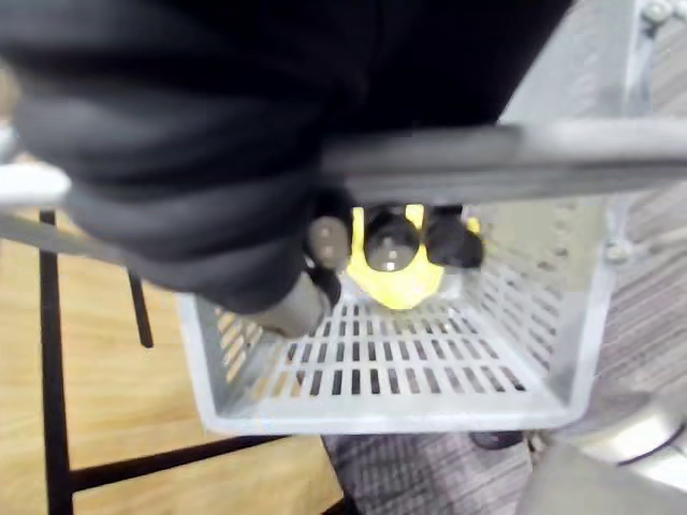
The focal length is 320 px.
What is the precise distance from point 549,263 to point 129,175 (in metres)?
0.237

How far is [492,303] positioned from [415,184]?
259mm

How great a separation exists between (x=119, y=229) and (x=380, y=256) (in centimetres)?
7.8

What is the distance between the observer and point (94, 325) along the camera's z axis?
0.328m

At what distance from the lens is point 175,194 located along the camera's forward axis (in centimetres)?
5.1

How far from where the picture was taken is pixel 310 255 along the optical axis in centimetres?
9.8

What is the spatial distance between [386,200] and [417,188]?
0.46 inches

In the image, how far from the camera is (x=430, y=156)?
0.068 meters

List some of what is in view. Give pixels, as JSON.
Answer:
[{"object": "slatted grey plastic basket", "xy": [386, 413]}]

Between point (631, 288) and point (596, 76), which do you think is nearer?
point (596, 76)

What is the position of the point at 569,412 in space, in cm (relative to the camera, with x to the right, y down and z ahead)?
(14.3, 8.7, 19.7)

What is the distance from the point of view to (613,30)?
0.495ft

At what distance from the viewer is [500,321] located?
28.3cm

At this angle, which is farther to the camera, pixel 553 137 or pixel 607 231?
pixel 607 231

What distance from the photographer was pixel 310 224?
0.081m

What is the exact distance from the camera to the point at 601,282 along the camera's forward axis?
0.171m

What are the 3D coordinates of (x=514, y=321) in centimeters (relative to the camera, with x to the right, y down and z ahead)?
(14.4, 4.1, 26.0)
